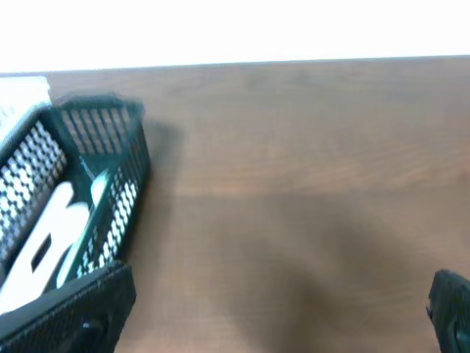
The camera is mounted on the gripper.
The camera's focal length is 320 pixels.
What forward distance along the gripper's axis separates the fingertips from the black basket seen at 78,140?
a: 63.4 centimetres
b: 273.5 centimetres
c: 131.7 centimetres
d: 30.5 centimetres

d

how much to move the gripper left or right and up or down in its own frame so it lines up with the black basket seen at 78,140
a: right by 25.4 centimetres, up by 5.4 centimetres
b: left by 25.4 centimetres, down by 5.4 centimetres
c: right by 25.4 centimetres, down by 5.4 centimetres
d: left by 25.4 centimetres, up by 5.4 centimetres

b

